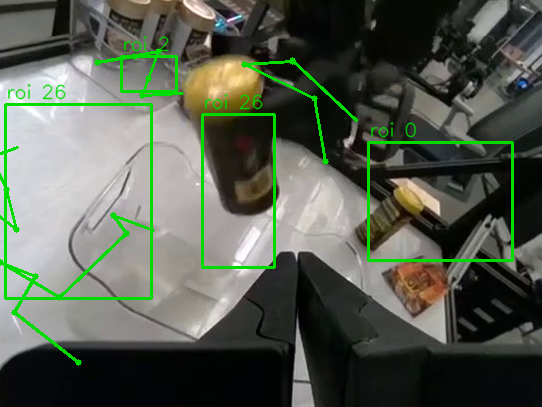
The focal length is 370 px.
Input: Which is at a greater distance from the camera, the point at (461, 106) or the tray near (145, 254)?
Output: The point at (461, 106) is further away.
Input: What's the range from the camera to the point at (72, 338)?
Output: Depth: 30.2 cm.
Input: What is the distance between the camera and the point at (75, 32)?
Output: The point at (75, 32) sits about 53.3 cm away.
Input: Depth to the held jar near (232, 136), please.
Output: I'd estimate 21.9 cm.
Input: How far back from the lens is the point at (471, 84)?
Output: 143.1 cm from the camera.
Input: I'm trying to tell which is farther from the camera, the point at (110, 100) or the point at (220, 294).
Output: The point at (110, 100).
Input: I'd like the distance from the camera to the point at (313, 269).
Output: About 9.0 cm.
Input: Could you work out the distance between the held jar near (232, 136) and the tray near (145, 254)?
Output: Around 22.5 cm, point to point.
